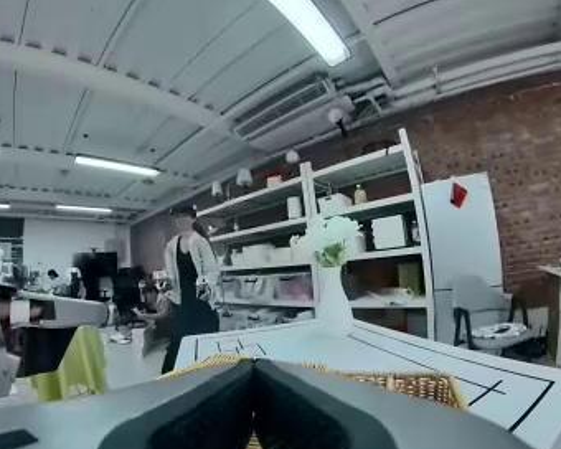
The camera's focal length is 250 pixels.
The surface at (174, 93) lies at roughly 93.4 in from the camera.
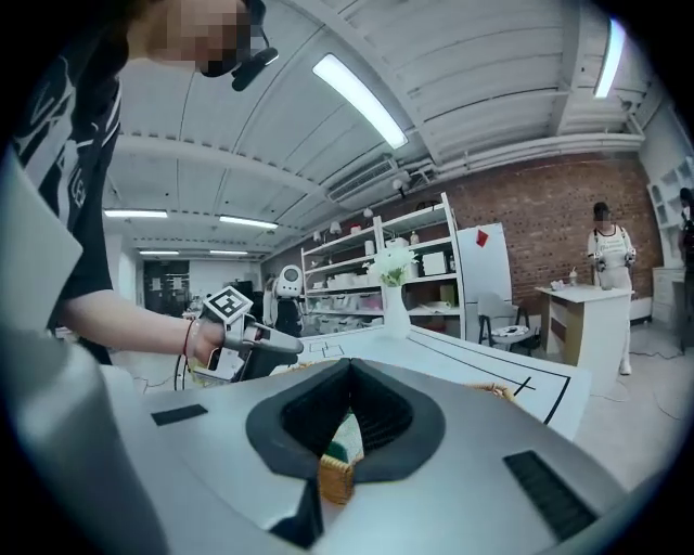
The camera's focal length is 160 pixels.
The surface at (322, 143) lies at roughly 69.9 in from the camera.
